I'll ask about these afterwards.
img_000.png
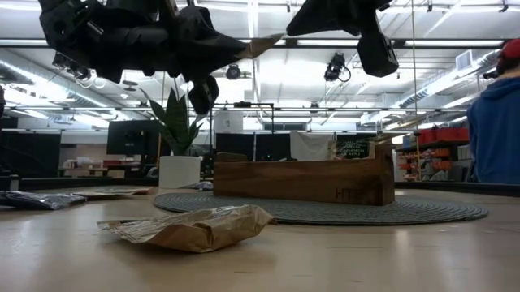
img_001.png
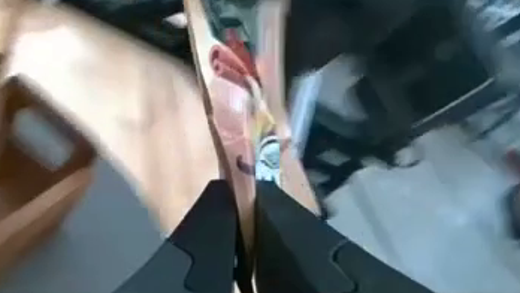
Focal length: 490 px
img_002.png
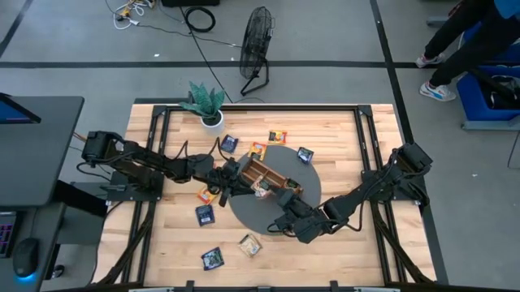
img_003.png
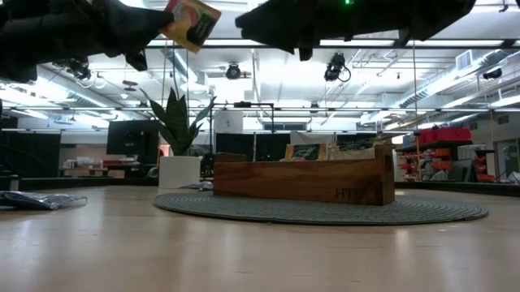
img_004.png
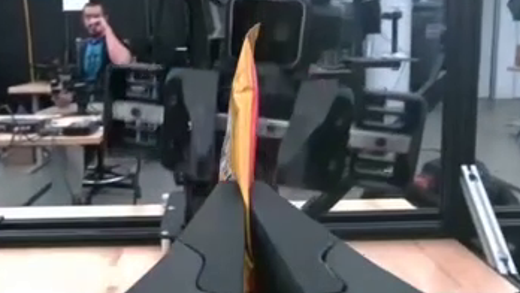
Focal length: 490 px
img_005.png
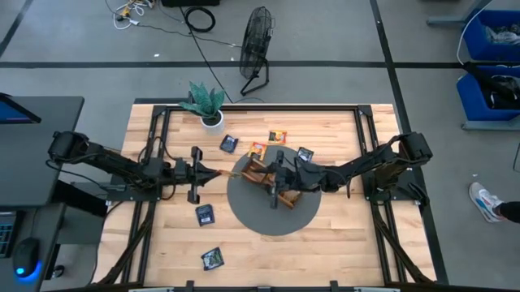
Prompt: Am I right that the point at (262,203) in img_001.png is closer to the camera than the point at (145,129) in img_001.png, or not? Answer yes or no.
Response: yes

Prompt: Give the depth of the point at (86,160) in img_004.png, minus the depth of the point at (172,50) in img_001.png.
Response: 2865 mm

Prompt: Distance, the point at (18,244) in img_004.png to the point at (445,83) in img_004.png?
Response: about 647 mm

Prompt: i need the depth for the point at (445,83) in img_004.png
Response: about 692 mm

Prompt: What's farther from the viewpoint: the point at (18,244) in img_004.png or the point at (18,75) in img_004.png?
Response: the point at (18,75) in img_004.png

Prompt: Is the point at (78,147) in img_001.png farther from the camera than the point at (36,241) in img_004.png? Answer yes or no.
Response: no

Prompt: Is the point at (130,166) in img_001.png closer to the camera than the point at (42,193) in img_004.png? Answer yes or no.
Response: yes

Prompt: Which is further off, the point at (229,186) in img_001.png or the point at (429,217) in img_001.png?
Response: the point at (429,217) in img_001.png

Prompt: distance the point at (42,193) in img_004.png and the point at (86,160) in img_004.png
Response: about 391 mm

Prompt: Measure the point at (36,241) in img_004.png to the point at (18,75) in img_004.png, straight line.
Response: about 4298 mm

